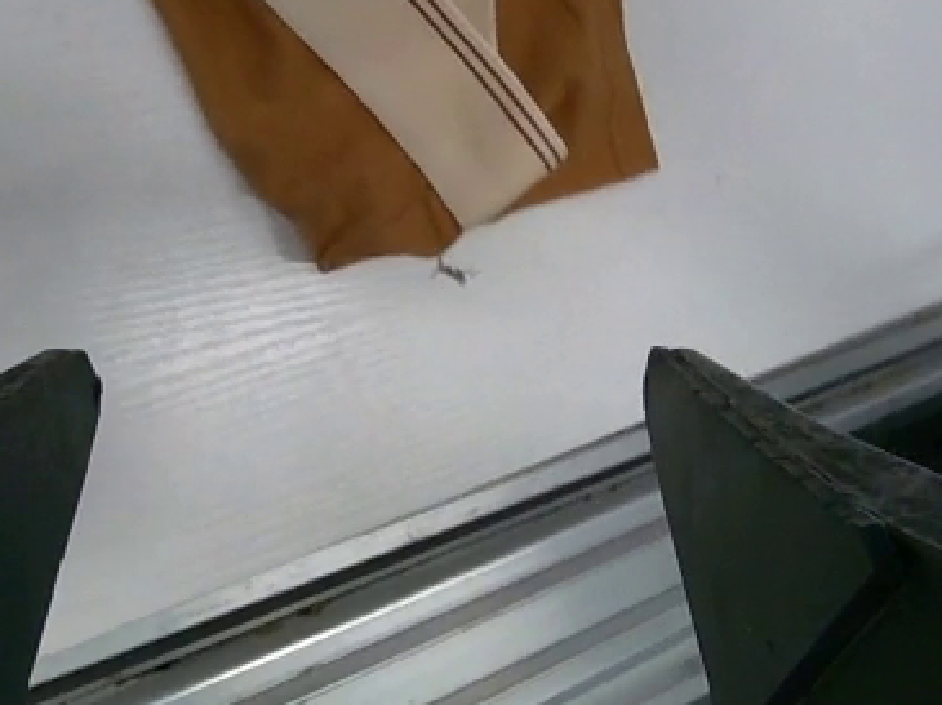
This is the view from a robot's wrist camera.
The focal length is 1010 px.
Compute the distance from the fingertips to the brown cloth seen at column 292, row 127. Measure in cm.
Answer:
12.7
